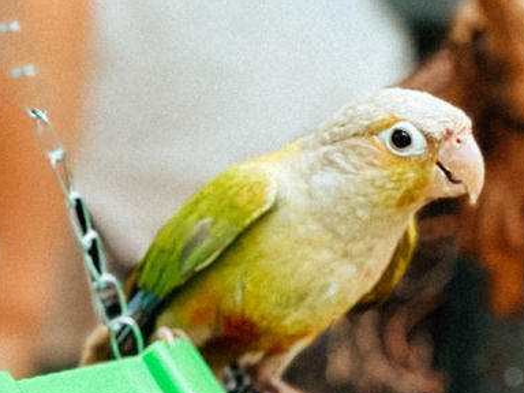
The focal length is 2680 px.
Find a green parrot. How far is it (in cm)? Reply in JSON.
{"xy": [302, 231], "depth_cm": 87.6}
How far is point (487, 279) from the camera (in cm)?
109.0
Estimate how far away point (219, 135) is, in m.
1.53
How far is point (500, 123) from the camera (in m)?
1.06
